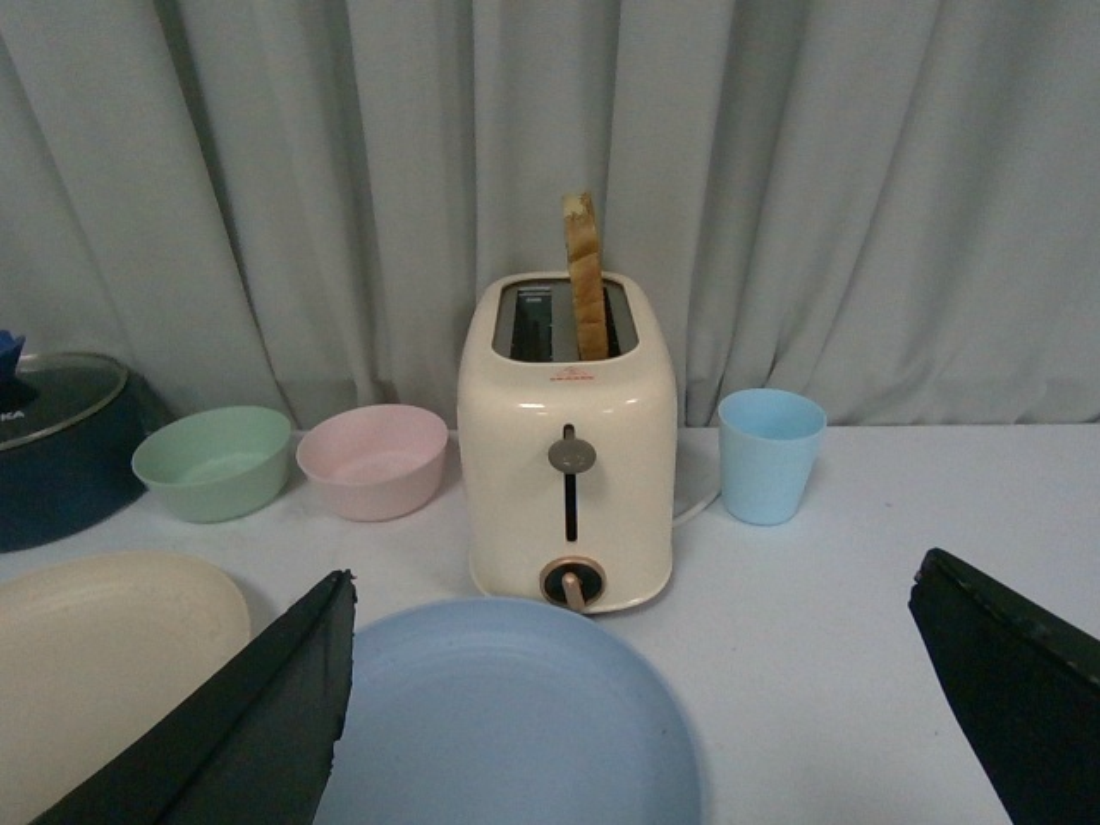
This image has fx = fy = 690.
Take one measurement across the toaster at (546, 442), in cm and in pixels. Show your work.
Physical size ~ 12.1 cm
Endpoints: (459, 442), (674, 442)
Apparent size = 674 - 459 = 215 px
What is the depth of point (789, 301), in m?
0.542
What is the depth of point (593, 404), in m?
0.361
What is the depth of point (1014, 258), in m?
0.522
